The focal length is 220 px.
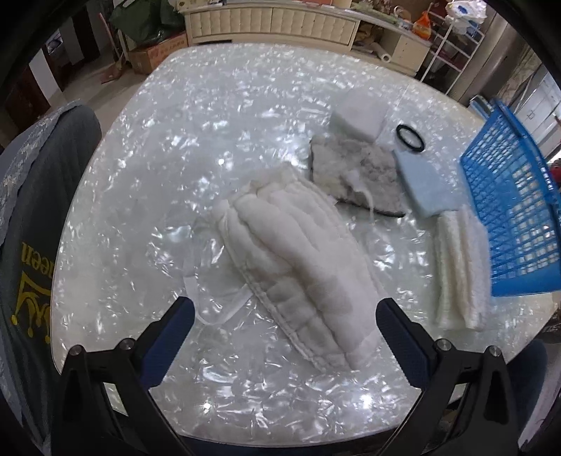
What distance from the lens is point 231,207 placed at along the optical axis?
6.25 inches

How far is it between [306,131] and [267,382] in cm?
23.7

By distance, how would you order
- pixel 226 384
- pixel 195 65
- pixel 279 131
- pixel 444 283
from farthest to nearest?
pixel 195 65 > pixel 279 131 > pixel 444 283 > pixel 226 384

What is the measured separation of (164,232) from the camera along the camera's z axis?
0.159 meters

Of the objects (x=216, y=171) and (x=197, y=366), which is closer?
(x=197, y=366)

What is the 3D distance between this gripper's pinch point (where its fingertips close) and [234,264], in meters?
0.047

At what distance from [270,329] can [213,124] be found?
0.209 meters

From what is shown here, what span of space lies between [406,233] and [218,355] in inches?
7.67

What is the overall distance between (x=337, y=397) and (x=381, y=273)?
0.110m

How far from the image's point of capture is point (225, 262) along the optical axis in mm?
157

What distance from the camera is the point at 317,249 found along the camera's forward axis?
0.141m

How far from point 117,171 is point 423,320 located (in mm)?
342

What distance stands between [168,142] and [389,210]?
0.763 ft

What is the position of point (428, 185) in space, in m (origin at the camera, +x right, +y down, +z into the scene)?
(0.163, -0.056, 0.196)

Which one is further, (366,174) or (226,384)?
(366,174)

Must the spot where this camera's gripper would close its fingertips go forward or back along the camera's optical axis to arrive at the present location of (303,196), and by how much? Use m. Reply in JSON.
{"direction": "forward", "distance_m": 0.029}

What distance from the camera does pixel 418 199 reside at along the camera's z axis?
7.28 inches

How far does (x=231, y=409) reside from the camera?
0.119 metres

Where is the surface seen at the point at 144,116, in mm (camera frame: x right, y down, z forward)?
(-180, -153, 204)

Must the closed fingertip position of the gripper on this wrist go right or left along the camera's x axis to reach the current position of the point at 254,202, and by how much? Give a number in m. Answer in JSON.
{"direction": "left", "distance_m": 0.020}

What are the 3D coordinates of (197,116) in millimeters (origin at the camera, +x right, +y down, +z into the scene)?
(-99, -136, 207)

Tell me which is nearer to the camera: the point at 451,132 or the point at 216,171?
the point at 216,171

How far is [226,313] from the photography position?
0.145 meters

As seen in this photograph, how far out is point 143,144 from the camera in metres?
0.188

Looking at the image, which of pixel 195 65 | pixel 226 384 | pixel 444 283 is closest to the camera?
pixel 226 384

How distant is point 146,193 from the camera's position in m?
0.169

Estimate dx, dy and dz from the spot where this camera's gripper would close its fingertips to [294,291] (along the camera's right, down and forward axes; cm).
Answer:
(0.7, 0.1, 0.5)
